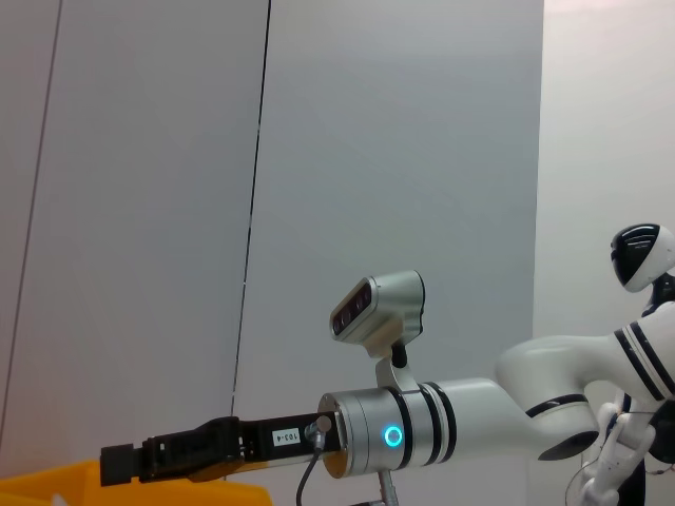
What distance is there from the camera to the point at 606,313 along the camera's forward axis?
2.351m

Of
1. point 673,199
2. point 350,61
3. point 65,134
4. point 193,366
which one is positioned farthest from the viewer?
point 673,199

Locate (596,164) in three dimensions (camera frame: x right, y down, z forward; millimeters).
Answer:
(996, -342, 2429)

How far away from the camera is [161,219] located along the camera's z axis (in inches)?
29.12

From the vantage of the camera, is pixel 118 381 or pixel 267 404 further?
pixel 267 404

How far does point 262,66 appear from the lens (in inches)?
38.31

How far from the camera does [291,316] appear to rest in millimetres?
901

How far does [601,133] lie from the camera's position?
7.994ft

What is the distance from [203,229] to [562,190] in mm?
1939

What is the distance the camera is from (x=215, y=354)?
860 mm

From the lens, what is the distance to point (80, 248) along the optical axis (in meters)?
0.616

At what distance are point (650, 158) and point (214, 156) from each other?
2.049m

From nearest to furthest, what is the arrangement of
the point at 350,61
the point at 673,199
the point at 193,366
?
the point at 193,366 → the point at 350,61 → the point at 673,199

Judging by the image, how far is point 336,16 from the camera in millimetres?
954

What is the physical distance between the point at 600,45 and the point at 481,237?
1.969 m

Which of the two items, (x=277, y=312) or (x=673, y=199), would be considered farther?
(x=673, y=199)

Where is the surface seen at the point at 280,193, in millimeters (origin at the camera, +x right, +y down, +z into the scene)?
(-73, -91, 932)

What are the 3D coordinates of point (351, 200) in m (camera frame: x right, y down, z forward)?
(0.030, -0.078, 0.904)

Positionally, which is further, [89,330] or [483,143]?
[483,143]

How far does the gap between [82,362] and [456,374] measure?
0.457 metres

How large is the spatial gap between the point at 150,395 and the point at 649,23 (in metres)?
2.429

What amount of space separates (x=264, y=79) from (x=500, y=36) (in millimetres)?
345

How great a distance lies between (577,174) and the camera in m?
2.440
